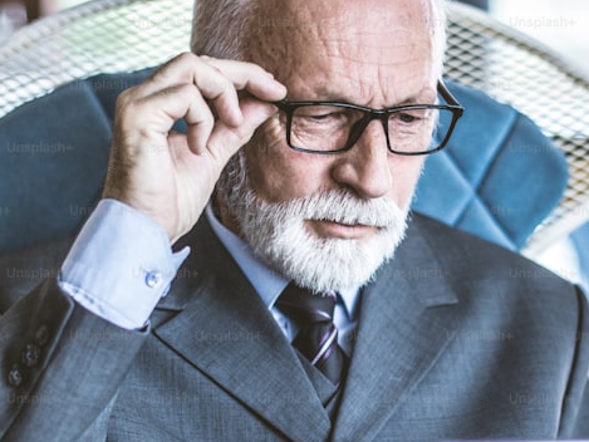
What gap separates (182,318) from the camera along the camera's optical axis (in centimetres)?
146

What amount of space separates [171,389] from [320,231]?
0.24 meters

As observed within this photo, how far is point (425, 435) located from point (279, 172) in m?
0.34

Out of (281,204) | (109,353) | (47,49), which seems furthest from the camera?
(47,49)

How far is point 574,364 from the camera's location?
1537mm

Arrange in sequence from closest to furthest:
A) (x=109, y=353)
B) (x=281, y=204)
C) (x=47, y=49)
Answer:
1. (x=109, y=353)
2. (x=281, y=204)
3. (x=47, y=49)

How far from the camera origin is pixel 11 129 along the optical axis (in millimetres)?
1680

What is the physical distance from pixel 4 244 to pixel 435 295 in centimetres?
54

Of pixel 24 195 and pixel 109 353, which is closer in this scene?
pixel 109 353

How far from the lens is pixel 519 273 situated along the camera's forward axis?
5.28ft

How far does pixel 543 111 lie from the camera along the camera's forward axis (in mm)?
1925

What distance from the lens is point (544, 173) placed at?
1.79 metres

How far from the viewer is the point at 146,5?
1.84 meters

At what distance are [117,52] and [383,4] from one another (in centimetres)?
53

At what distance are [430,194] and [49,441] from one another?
2.39ft

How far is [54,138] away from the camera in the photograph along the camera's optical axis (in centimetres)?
168

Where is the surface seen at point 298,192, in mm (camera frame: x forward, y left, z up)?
(1483, -4, 31)

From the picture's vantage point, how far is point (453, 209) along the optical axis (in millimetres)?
1804

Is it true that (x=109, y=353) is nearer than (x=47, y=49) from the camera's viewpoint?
Yes

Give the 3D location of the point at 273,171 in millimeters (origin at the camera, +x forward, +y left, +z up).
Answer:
(1499, 24, 56)

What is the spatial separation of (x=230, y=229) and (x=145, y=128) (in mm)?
268

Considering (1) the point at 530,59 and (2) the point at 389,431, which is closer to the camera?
(2) the point at 389,431

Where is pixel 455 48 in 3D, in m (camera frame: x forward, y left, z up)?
(1.90, -0.23, 0.25)
